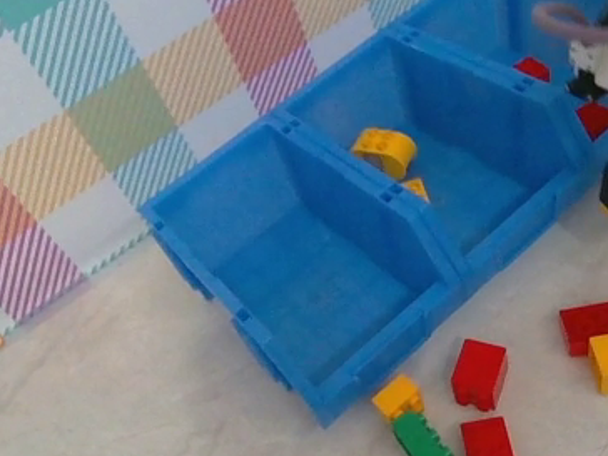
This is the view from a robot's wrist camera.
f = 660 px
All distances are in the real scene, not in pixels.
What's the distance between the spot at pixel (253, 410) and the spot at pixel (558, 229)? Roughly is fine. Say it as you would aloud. thirty-one centimetres
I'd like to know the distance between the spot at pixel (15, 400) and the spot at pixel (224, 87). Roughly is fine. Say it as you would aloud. thirty-eight centimetres
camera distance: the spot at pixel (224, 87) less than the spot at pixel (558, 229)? no
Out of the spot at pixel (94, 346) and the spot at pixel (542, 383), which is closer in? the spot at pixel (542, 383)
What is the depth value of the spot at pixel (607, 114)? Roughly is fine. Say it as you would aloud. sixty-one centimetres
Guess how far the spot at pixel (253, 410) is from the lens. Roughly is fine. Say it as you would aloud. fifty-five centimetres
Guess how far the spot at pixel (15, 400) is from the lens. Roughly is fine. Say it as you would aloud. sixty-three centimetres
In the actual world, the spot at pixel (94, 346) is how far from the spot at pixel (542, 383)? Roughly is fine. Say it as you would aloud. forty-two centimetres
